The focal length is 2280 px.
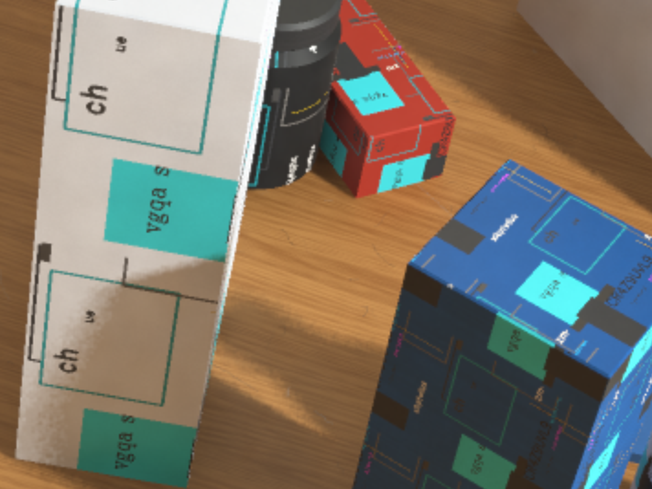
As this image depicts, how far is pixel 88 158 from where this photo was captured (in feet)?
2.517

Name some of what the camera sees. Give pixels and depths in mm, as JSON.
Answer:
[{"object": "box", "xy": [158, 107], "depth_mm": 748}]

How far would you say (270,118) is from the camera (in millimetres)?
967

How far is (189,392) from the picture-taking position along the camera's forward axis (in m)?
0.843

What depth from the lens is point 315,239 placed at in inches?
38.92

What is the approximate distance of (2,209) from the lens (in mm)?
973

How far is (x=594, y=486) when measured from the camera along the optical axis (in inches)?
30.84

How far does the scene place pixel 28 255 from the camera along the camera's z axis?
0.957m

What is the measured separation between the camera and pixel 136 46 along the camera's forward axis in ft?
2.398
